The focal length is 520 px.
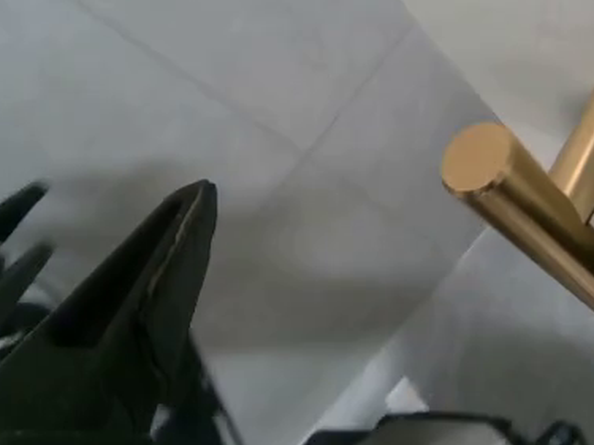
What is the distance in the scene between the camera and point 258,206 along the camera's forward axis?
655mm

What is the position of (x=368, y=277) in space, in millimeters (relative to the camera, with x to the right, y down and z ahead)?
(111, 85, 795)

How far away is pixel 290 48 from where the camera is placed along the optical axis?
1.755ft

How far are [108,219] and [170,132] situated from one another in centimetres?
12.7

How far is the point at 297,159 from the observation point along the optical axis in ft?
2.051

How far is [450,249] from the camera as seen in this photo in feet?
2.661

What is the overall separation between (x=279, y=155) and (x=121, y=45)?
0.201 metres

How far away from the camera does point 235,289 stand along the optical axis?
0.735m

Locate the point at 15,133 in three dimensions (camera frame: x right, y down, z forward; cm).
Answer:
(-25.7, -8.3, 52.3)

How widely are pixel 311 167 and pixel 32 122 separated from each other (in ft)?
0.940

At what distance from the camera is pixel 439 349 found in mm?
837

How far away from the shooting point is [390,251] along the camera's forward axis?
773mm

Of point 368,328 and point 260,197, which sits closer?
point 260,197

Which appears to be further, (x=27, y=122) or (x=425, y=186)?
(x=425, y=186)

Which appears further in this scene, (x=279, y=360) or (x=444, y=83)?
(x=279, y=360)

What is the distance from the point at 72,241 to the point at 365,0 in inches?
16.11

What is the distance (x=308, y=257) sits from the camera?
28.85 inches

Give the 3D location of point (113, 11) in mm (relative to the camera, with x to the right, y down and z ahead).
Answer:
(-157, -183, 475)

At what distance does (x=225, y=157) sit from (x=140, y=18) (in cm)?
16.9

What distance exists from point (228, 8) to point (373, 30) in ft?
0.497

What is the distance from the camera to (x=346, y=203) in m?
0.690
